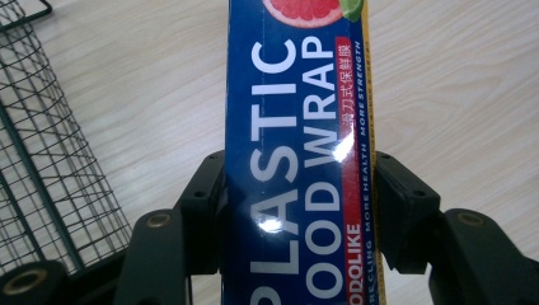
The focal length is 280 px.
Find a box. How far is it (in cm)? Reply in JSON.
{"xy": [301, 256], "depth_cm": 7.5}
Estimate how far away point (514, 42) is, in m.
0.277
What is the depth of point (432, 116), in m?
0.268
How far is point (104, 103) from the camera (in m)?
0.239
